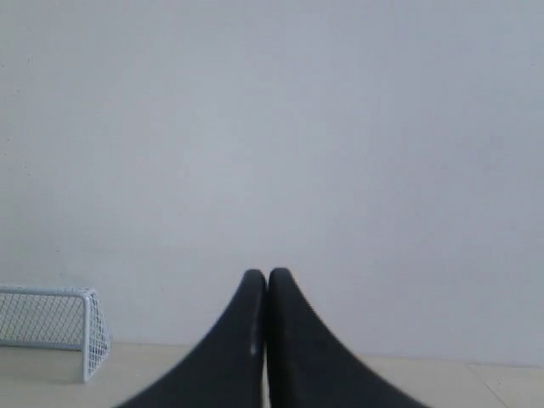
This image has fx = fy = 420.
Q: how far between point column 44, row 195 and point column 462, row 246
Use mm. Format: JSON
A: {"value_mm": 660}
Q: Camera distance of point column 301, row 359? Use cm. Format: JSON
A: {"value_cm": 7}
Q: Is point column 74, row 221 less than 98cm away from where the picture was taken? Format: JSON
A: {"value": true}
